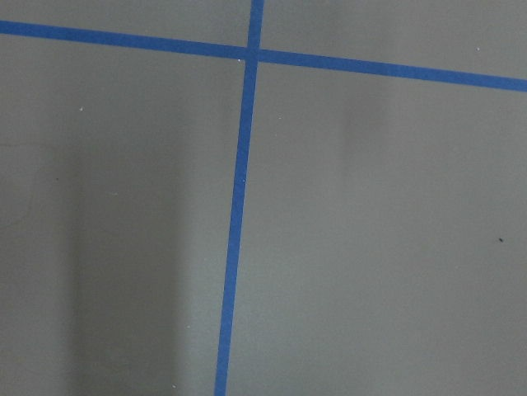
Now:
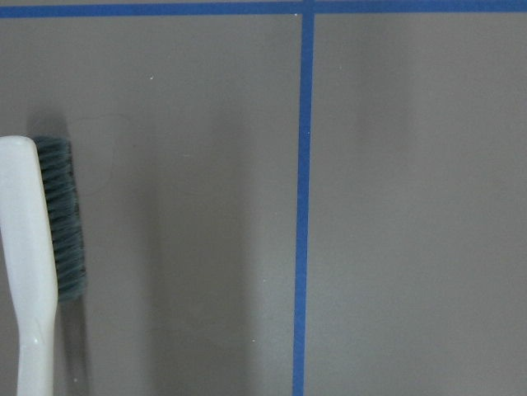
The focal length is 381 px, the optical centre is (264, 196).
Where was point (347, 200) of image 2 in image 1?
[278, 250]
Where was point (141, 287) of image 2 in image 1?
[56, 328]
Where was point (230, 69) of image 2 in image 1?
[167, 108]
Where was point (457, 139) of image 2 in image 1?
[386, 199]
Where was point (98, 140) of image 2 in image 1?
[16, 169]
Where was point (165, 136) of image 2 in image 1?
[92, 171]
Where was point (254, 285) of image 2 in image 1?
[178, 331]
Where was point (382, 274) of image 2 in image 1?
[307, 324]
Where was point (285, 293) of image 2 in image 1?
[210, 339]
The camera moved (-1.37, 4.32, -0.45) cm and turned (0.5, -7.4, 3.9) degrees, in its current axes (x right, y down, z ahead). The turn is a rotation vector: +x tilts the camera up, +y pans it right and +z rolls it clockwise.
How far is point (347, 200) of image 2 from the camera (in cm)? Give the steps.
Match in image 1: (278, 250)
Lens distortion: small
Corrected for the turn = (278, 250) rotated by (-0.5, 7.4, -3.9) degrees = (332, 251)
Disparity in y = 251 - 200 = 51 px
Pixels from centre = 251 - 196 = 55 px
Depth = (focal length * move down - pixels from centre * move ahead) / disparity = (381 * 4.32 - 55 * (-0.45)) / 51 = (1645.92 - (-24.75)) / 51 = 1670.67 / 51 = 32.8 cm
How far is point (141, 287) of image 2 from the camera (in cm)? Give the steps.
Match in image 1: (56, 328)
Lens distortion: small
Corrected for the turn = (56, 328) rotated by (-0.5, 7.4, -3.9) degrees = (124, 336)
Disparity in y = 336 - 287 = 49 px
Pixels from centre = 336 - 196 = 140 px
Depth = (focal length * move down - pixels from centre * move ahead) / disparity = (381 * 4.32 - 140 * (-0.45)) / 49 = (1645.92 - (-63)) / 49 = 1708.92 / 49 = 34.9 cm
